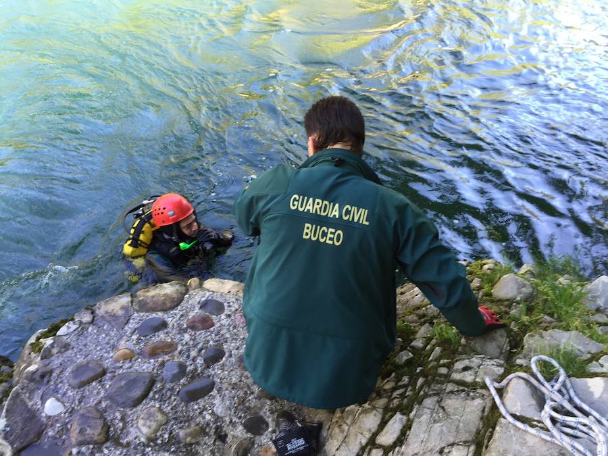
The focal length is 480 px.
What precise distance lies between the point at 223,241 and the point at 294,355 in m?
3.43

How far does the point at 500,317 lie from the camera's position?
3.30 m

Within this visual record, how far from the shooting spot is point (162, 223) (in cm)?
535

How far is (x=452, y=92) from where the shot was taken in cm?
934

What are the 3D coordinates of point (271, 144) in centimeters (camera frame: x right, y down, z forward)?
(-54, -140, 806)

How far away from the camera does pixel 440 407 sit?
9.06ft

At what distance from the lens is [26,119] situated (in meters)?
8.70

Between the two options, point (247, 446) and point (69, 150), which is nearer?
point (247, 446)

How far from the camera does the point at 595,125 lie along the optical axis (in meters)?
7.86

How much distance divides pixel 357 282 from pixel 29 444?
2.46 metres

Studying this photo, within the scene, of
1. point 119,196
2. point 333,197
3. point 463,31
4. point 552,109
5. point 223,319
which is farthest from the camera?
point 463,31

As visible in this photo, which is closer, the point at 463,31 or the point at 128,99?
the point at 128,99

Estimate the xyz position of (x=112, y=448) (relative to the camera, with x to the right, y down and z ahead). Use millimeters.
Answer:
(-1251, 1438, 3135)

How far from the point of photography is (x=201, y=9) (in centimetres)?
1424

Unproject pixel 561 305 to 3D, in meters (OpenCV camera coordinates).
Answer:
(1.72, 0.52, 3.21)

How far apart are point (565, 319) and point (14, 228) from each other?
657 cm

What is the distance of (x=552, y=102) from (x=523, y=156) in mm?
2219

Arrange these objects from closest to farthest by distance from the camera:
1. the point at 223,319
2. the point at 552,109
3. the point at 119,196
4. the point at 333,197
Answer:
the point at 333,197
the point at 223,319
the point at 119,196
the point at 552,109

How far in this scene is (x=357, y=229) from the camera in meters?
2.54

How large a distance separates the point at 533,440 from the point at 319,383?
1098mm

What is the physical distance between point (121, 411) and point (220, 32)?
37.9 feet

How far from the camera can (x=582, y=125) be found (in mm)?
7926
